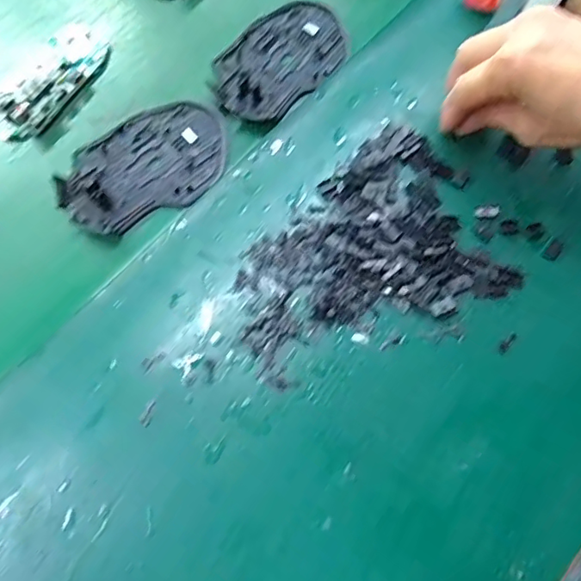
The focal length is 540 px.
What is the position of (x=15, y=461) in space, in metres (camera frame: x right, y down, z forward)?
(-0.149, 0.093, 0.296)

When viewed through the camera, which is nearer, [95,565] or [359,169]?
[95,565]

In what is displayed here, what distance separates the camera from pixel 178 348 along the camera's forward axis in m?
0.315

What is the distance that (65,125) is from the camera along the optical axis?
374 millimetres

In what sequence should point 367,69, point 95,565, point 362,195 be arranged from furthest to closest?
point 367,69 → point 362,195 → point 95,565

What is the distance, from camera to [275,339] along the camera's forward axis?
0.317 meters

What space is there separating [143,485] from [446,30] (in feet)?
1.215

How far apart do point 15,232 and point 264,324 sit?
0.582 ft

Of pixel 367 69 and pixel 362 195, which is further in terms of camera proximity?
pixel 367 69

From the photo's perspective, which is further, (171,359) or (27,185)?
(27,185)

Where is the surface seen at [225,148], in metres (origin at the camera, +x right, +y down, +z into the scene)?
(-0.043, -0.096, 0.360)

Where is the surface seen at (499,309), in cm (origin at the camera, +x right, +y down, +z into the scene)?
(12.9, 1.2, 32.8)

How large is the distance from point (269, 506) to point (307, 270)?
13.6 centimetres

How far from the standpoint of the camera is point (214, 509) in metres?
0.291

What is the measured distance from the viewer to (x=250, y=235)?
1.103 feet

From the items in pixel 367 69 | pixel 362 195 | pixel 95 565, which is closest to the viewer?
pixel 95 565

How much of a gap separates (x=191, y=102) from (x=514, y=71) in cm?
20.6

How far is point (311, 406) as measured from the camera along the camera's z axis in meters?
0.308

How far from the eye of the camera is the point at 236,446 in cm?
30.0

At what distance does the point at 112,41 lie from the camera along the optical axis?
388 mm

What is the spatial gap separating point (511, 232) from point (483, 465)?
5.69 inches

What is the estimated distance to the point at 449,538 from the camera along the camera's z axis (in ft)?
0.953

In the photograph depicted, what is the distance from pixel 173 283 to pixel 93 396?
78 mm
